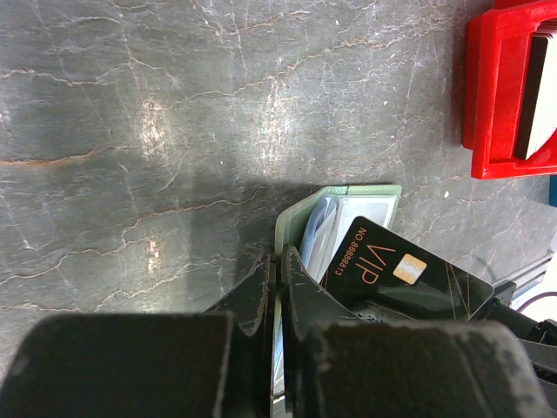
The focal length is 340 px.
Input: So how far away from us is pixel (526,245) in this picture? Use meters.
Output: 0.536 m
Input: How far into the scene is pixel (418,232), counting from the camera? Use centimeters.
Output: 30.1 cm
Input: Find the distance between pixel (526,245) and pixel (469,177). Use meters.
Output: 0.310 m
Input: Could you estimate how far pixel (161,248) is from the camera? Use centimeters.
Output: 15.7 cm
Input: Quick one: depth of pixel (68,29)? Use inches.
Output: 4.3 in
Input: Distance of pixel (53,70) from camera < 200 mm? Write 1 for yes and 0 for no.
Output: 1
